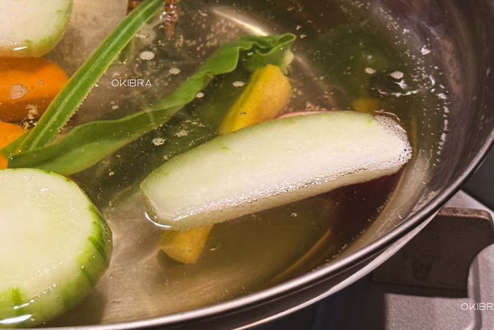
<question>Distance from camera: which is greater, the round zucchini slice at <2, 250> or the green leafy vegetable at <161, 113>? Tell me briefly.</question>
<answer>I think the green leafy vegetable.</answer>
<question>Could you tell me how far apart the green leafy vegetable at <161, 113> and the round zucchini slice at <2, 250> really are (cm)? A rough figure will do. Tell me briefly.</question>
<answer>Looks like 7 centimetres.</answer>
<question>Can you tell how far the white winter melon wedge at <274, 167> is from the camera (cm)? A rough figure will do. Tell me briefly.</question>
<answer>It's about 22 centimetres away.</answer>
<question>How much distance separates the camera from the spot at <188, 126> (cm)? A rough figure will do. Tell me briefly.</question>
<answer>I'd say 24 centimetres.</answer>
<question>Say the depth of the spot at <388, 167>. (Unit: cm) A rough figure will do. Tell me briefly.</question>
<answer>Around 22 centimetres.</answer>
<question>How far apart, point to point, are the white winter melon wedge at <274, 167> and the spot at <465, 17> (cm)? A rough figure will do. Tell me briefly.</question>
<answer>About 8 centimetres.</answer>
<question>distance from camera to the spot at <465, 17> (cm)? A rough figure will do. Tell me briefly.</question>
<answer>Estimated at 24 centimetres.</answer>
